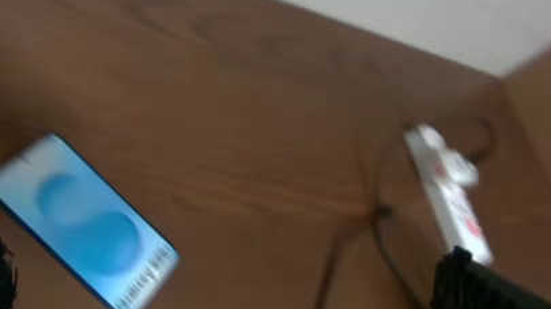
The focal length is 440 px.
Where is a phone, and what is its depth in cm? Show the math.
Position in the image: (46, 185)
Endpoints: (16, 157), (155, 292)
Size in the image = sqrt((155 - 16)^2 + (292 - 157)^2) = 194 px
Actual size: about 16.1 cm
Distance from the camera = focal length * actual size / size in the image = 440 * 16.1 / 194 = 36.5 cm
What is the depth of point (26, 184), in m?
0.358
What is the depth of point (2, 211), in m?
0.346
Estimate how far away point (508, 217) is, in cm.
74.7
